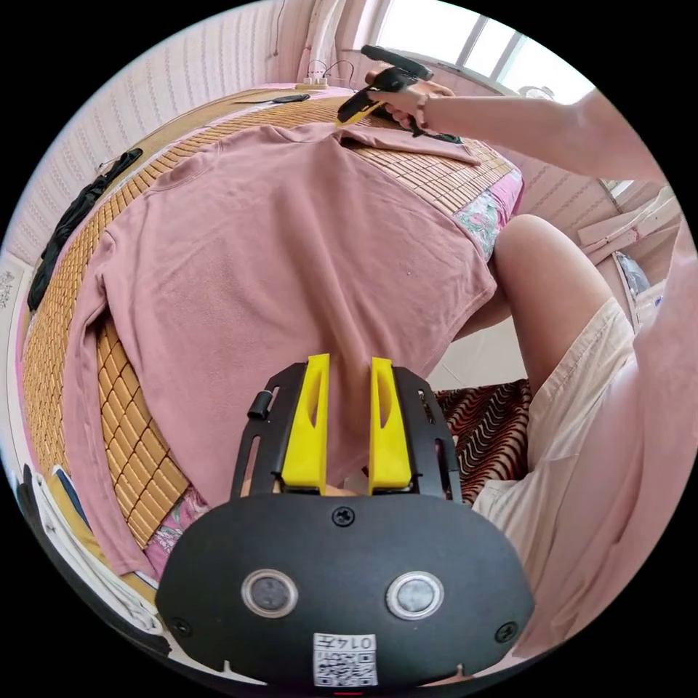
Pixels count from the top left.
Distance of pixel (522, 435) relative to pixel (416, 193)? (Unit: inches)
Around 15.0 inches, point to point.

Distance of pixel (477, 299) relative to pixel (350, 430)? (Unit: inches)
Around 9.0 inches, point to point.

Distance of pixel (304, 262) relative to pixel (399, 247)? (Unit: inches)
Around 4.3 inches, point to point.

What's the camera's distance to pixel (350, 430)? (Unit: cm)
The camera is 17.5 centimeters from pixel (350, 430).

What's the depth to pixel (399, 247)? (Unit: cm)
Looks like 21.2 centimeters.

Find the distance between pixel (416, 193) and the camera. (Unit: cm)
Somewhere near 23.9 centimeters.

